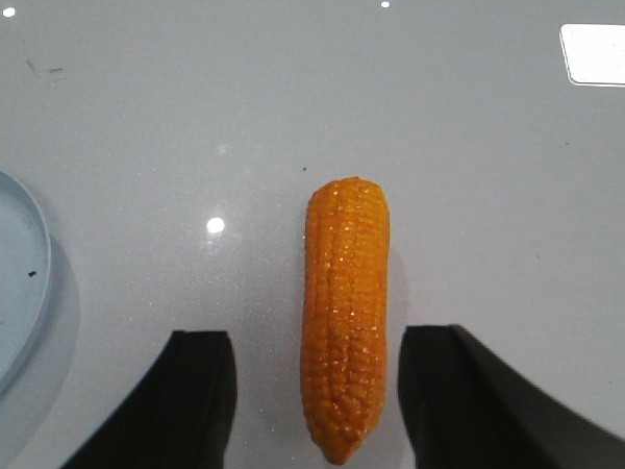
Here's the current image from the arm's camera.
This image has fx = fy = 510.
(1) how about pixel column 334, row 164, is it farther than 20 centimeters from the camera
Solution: Yes
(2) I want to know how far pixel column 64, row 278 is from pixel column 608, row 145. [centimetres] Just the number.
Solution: 33.4
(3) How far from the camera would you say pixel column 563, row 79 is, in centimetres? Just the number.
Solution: 35.0
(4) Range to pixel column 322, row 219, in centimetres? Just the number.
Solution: 25.3
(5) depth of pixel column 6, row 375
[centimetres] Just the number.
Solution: 25.4
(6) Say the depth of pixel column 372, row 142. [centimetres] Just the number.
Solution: 32.8
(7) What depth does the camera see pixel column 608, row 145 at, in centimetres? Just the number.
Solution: 32.2
